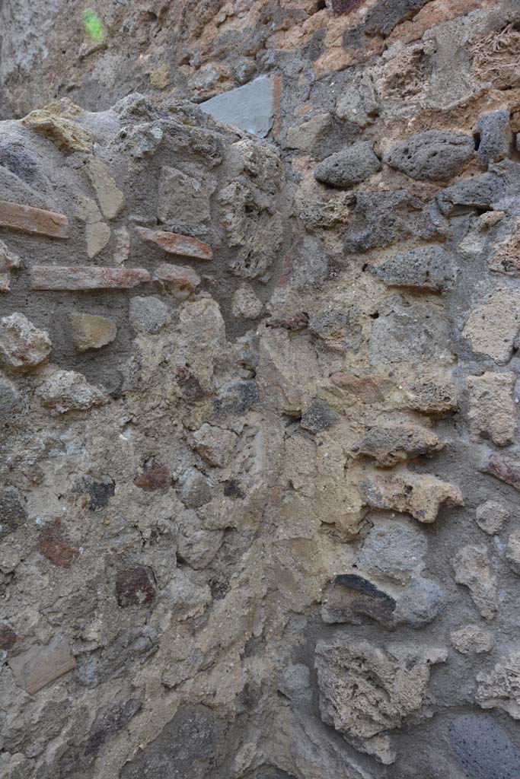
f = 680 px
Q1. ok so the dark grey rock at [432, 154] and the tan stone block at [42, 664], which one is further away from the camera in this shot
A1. The dark grey rock is the farther one.

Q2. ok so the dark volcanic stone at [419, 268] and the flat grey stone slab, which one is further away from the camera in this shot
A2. The flat grey stone slab is the farther one.

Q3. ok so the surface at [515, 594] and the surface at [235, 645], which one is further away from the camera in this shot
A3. The surface at [235, 645] is the farther one.

